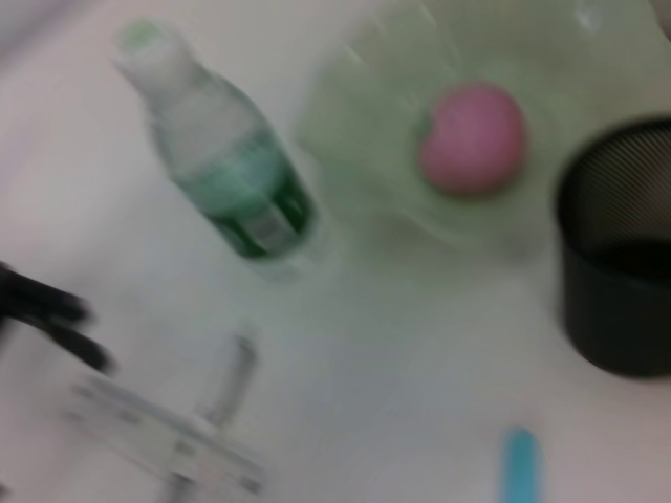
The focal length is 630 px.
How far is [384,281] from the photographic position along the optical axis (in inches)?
14.73

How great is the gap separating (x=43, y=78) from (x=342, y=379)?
1.499ft

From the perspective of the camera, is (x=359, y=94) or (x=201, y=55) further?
(x=201, y=55)

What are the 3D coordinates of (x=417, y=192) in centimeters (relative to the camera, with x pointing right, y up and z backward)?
(4.7, 3.8, -39.7)

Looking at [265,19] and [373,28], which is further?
[265,19]

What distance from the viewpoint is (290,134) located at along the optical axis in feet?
1.533

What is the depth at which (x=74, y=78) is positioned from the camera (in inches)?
23.52

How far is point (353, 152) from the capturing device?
39.8 centimetres

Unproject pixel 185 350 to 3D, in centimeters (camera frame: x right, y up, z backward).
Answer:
(-9.6, -6.0, -39.0)

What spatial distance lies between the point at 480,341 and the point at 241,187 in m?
0.150

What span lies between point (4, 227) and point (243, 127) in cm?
29.0

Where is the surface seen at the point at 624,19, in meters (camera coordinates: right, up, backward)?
(0.163, 0.135, -0.371)

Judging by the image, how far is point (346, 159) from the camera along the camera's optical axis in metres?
0.386

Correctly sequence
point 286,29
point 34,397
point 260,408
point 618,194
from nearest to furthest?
point 618,194 < point 260,408 < point 34,397 < point 286,29

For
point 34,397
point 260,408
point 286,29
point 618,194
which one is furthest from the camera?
point 286,29

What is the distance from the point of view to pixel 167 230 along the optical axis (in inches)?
17.76

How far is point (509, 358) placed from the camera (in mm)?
327

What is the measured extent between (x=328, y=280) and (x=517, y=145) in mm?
135

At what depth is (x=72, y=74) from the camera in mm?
602

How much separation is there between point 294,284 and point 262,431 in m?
0.091

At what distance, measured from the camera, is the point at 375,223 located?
399mm

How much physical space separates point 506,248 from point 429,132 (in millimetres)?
80

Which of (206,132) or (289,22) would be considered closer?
(206,132)
